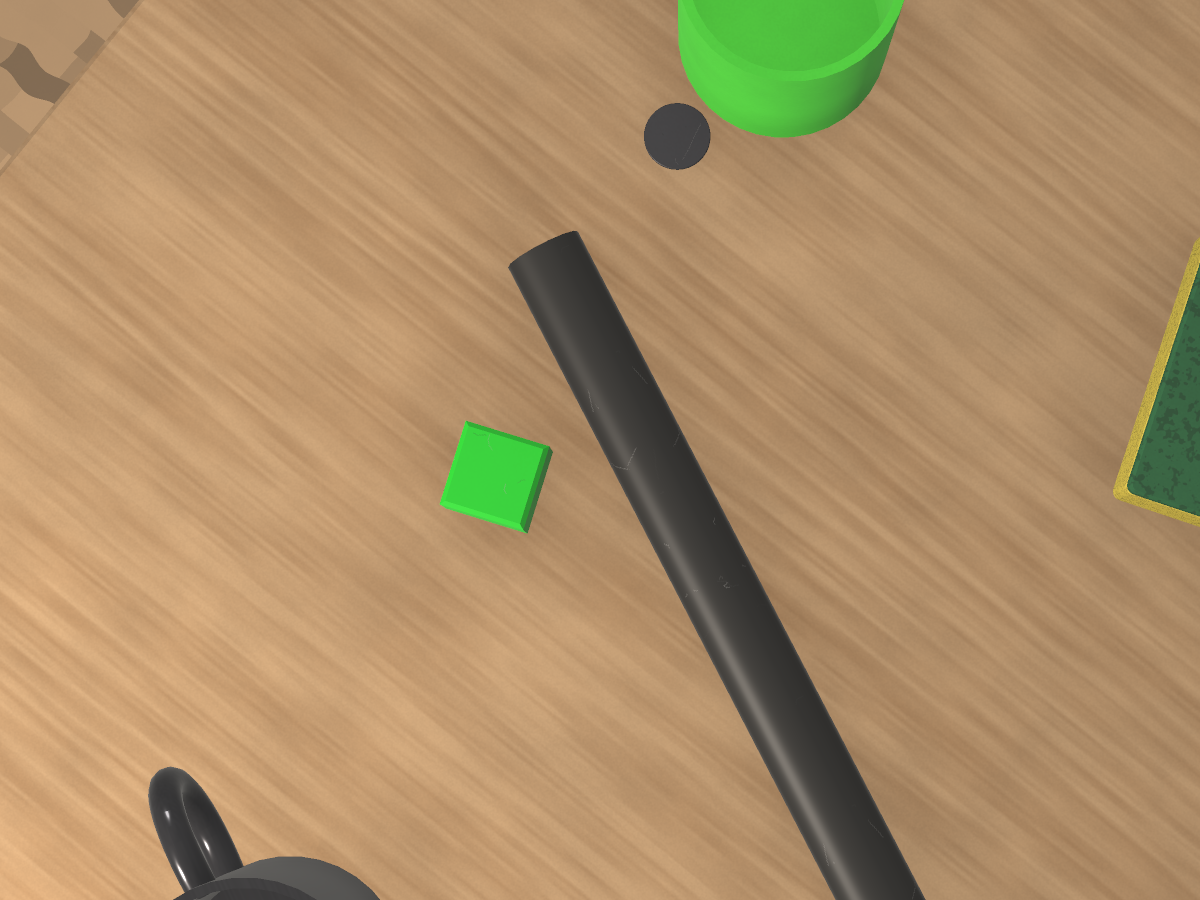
### From where this photo was taken, how far away is the mug at [225, 857]?
90.9 cm

### Quick one: depth of the surface at [738, 113]?
92.6 cm

### What's the distance to the surface at [586, 296] from the camera position?
92.2 cm

### distance from camera to the surface at [784, 718]?
90.9 cm

### Find the depth of the coin at [677, 136].
94.7 cm

### What's the length of the vector from the coin at [677, 136] to the block at [496, 477]?
12.8 cm

